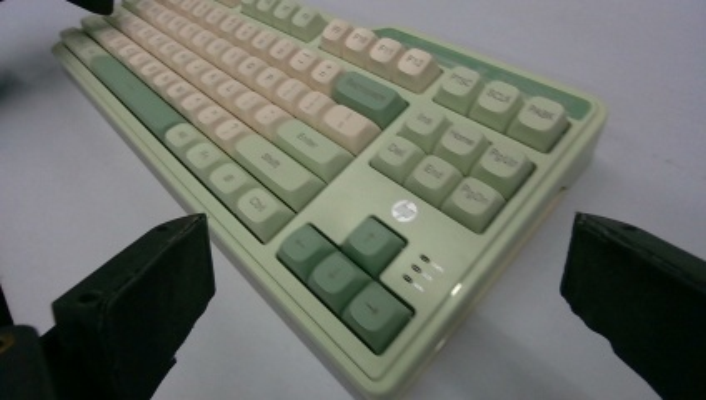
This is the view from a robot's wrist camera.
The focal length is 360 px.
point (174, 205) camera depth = 200 millimeters
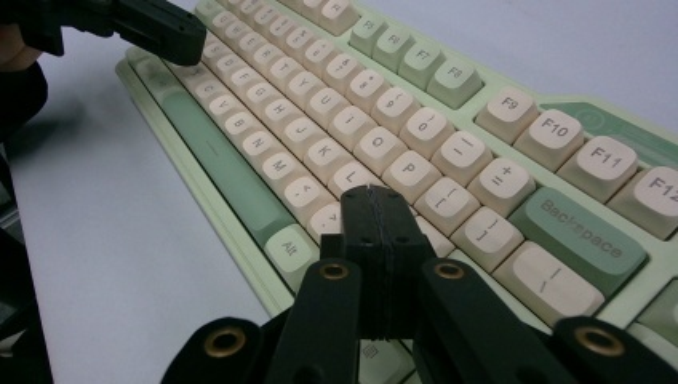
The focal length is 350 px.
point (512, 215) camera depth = 123 millimeters
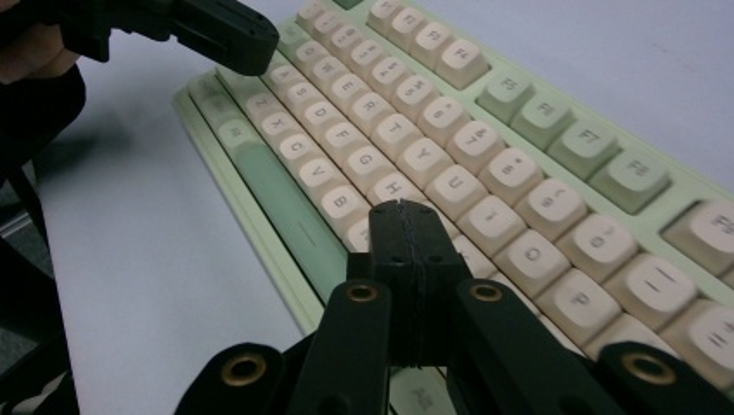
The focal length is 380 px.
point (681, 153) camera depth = 166 millimeters
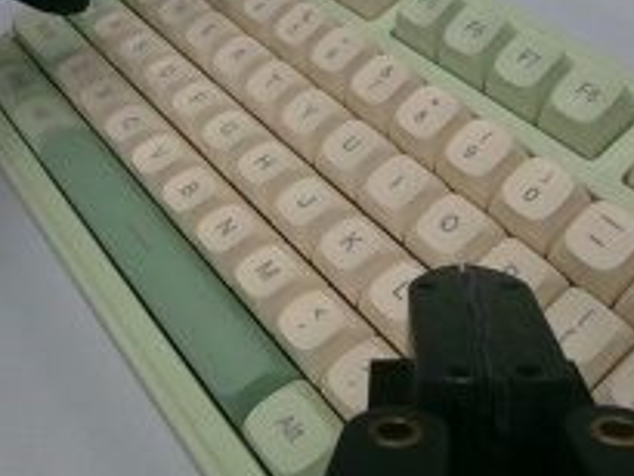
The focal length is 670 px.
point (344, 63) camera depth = 190 millimeters
